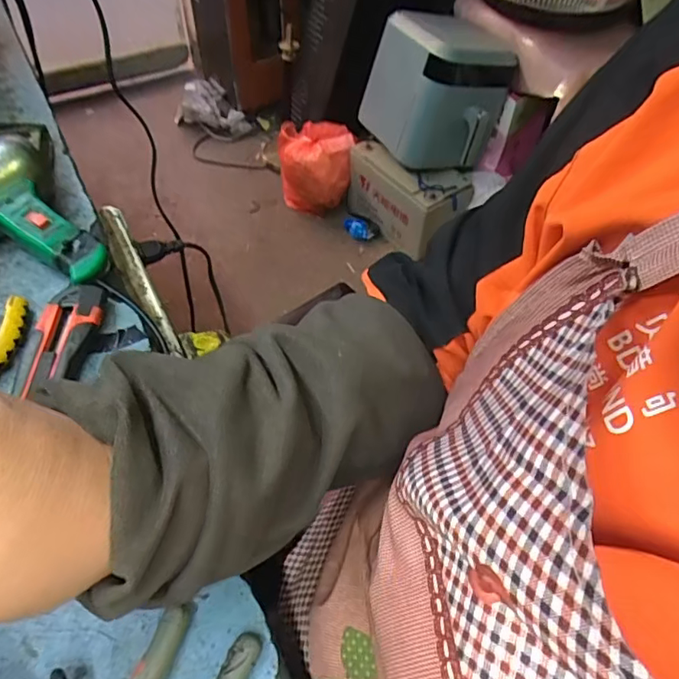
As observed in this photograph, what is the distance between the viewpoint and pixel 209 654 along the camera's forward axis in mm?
288

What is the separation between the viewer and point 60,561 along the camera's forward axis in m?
0.187

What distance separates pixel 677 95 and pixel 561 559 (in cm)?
15.5

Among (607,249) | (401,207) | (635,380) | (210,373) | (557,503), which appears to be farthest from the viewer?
(401,207)

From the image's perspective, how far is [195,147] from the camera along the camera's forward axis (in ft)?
6.578

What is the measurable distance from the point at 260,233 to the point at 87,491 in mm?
1550

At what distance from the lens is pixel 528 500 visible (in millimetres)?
148

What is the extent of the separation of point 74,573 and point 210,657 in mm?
129

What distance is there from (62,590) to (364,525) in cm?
18.8

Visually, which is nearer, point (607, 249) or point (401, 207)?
point (607, 249)

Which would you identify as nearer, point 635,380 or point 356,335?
point 635,380

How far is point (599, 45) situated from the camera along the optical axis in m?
1.583

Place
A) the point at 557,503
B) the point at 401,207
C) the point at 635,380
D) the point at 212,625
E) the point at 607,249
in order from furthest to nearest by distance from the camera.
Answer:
the point at 401,207 > the point at 212,625 > the point at 607,249 > the point at 635,380 > the point at 557,503

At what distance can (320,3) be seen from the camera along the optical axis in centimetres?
180.8

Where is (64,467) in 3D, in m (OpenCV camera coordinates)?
(-0.092, 0.043, 0.188)

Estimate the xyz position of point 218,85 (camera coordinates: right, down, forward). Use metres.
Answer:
(-0.461, -0.966, 2.127)

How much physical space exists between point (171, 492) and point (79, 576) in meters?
0.040

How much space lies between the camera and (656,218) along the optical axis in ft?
0.589

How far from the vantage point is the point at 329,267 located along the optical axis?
1.584m

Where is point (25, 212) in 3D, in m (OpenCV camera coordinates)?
(-0.243, -0.098, 0.434)

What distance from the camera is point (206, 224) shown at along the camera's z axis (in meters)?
1.704

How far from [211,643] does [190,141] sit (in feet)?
6.520

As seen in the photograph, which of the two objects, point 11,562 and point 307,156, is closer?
point 11,562
